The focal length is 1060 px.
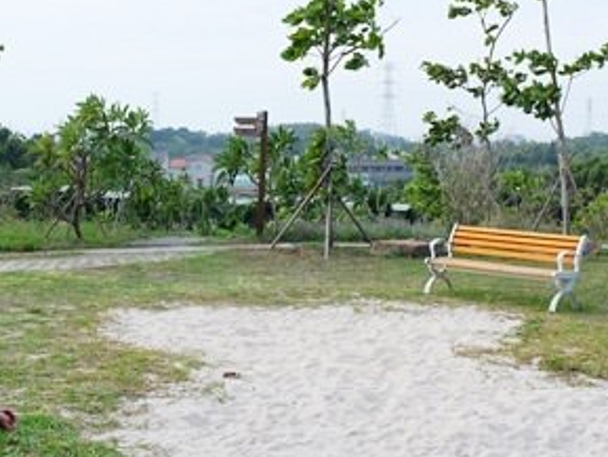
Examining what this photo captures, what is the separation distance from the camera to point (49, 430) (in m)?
5.24

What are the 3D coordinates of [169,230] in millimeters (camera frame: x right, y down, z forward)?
(-2209, 31, 17352)

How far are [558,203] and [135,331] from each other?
404 inches

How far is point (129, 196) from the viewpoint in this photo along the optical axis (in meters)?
17.0

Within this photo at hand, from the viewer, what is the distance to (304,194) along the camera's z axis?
16481 mm

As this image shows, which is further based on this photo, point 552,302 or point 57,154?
point 57,154

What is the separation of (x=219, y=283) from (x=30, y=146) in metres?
6.97

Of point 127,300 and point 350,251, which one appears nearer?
point 127,300

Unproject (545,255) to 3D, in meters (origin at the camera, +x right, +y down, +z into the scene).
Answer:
(2.38, 0.27, 10.56)

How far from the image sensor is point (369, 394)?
248 inches

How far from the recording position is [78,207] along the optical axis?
15.9 meters

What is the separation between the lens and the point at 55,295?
33.0 feet

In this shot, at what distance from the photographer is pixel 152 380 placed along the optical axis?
21.4 ft

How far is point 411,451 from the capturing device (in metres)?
5.16

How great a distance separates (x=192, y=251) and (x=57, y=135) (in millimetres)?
3226

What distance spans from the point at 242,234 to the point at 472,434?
38.8 feet

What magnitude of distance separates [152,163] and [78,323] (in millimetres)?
8754

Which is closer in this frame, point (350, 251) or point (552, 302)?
point (552, 302)

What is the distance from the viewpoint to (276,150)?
17.4 meters

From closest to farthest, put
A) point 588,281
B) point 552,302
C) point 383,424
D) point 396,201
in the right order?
point 383,424
point 552,302
point 588,281
point 396,201

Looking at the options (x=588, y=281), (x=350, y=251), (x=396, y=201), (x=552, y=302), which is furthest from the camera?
(x=396, y=201)

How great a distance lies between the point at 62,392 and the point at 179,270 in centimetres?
633

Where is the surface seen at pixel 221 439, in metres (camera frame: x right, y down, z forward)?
(-0.41, 1.04, 5.31)
